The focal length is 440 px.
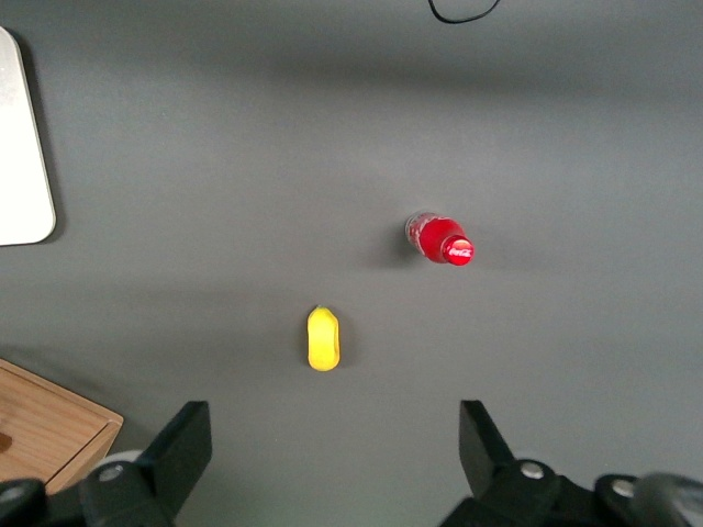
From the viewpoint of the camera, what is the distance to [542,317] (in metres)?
0.638

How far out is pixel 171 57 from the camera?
1.783ft

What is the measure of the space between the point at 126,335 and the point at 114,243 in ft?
0.431

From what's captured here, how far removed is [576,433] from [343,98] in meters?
0.613

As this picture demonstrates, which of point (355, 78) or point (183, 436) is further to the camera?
point (355, 78)

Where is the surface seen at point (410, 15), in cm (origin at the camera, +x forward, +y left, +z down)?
(55.0, -6.5, -30.7)

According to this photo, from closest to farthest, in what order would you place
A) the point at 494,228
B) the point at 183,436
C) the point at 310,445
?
the point at 183,436 < the point at 494,228 < the point at 310,445

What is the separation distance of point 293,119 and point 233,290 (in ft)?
0.808

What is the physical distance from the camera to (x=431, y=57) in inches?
22.11

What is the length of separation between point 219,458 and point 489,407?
1.406 feet

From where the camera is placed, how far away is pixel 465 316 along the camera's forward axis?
0.631 m

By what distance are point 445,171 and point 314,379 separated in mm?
351

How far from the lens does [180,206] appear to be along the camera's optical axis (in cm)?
58.0

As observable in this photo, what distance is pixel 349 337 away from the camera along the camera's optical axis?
62.9 centimetres

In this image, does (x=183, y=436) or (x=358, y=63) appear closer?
(x=183, y=436)

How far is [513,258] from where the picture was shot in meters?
0.617

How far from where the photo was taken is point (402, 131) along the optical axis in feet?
1.899

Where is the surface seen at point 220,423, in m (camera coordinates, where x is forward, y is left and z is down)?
(0.664, 0.209, 0.248)

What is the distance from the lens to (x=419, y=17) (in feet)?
1.805

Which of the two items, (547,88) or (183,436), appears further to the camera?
(547,88)

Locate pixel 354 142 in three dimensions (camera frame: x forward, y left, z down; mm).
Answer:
(577, 5, -157)

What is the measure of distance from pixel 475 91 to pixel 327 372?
43.9 cm

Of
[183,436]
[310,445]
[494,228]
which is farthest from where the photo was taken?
[310,445]
